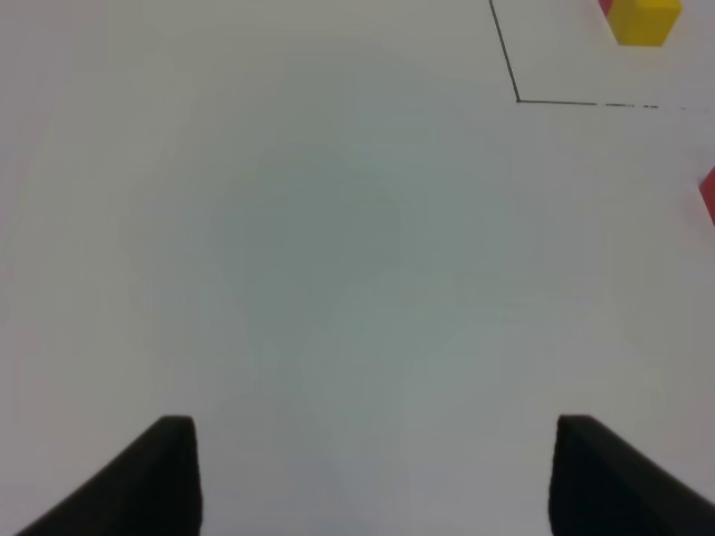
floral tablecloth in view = Nope.
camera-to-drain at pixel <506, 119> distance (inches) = Not in view.
